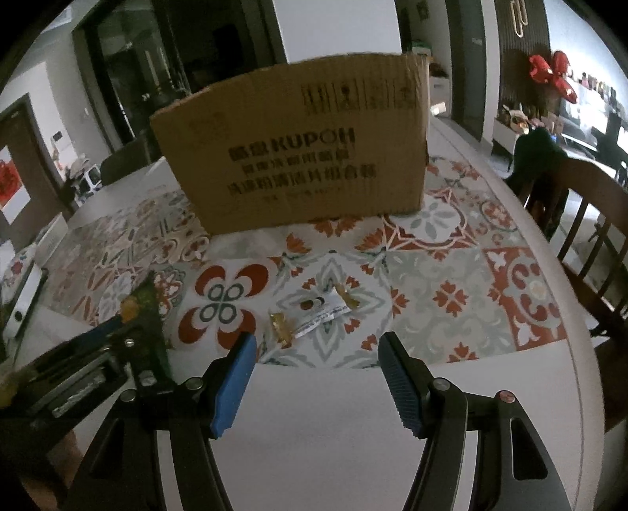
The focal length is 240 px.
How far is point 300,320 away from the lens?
6.48 inches

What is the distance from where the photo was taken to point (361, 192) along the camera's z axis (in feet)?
0.692

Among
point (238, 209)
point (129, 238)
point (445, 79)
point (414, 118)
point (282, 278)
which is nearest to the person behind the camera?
point (414, 118)

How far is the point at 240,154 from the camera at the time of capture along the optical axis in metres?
0.185

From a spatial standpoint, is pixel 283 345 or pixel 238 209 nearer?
pixel 283 345

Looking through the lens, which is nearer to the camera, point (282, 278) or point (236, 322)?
point (236, 322)

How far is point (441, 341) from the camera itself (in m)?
0.138

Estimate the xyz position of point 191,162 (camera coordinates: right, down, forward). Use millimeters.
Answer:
(-110, -85, 188)

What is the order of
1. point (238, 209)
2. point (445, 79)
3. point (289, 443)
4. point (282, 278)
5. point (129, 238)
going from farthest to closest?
point (445, 79), point (129, 238), point (238, 209), point (282, 278), point (289, 443)

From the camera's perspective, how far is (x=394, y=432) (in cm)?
10.5

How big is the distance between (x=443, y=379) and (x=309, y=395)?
0.089 metres

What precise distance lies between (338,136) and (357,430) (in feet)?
0.656

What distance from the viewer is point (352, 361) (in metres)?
0.143

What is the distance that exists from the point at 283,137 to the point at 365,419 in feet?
0.662

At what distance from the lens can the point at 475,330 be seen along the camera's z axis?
136 millimetres

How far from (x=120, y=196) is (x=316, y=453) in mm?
759

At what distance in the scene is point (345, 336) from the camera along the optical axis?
0.510ft

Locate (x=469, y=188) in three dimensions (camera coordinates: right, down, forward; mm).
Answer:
(188, -84, 244)

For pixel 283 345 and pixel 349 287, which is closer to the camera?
pixel 283 345

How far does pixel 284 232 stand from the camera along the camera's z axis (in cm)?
24.1

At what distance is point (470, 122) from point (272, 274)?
3.227 meters

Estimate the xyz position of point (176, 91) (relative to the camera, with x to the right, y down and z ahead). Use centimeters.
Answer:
(-92.7, -112.3, 117.0)

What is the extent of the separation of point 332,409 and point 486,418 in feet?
0.304
